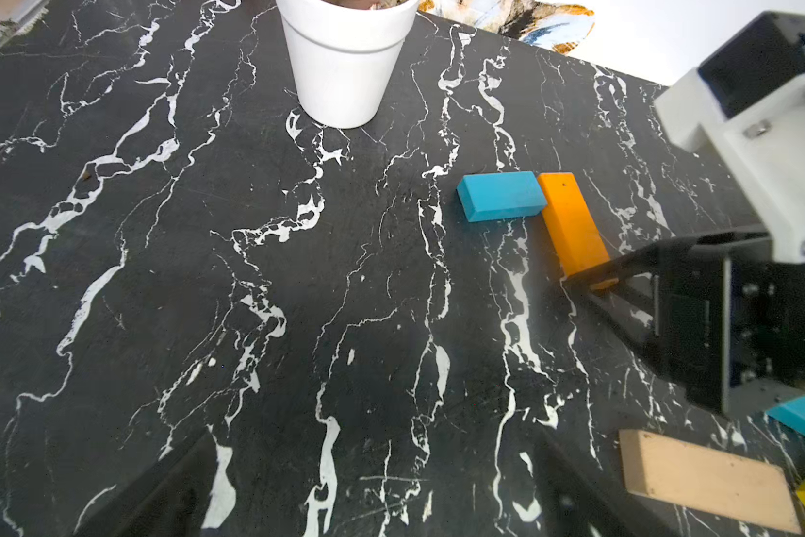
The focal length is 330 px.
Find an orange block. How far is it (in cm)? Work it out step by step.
Position in the image: (571, 227)
Opposite edges: (546, 228), (589, 211)
Apparent size = sqrt((589 - 546)^2 + (228 - 211)^2) = 46 px
Physical size ≈ 3.4 cm
Depth = focal length * physical size / apparent size = 330 * 3.4 / 46 = 24.4 cm
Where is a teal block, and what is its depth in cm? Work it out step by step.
Position in the image: (503, 195)
Opposite edges: (499, 173), (504, 218)
Apparent size = sqrt((504 - 499)^2 + (218 - 173)^2) = 45 px
Physical size ≈ 3.3 cm
Depth = focal length * physical size / apparent size = 330 * 3.3 / 45 = 24.2 cm
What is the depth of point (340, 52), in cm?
19.4
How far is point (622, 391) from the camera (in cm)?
20.5
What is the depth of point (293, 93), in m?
0.264
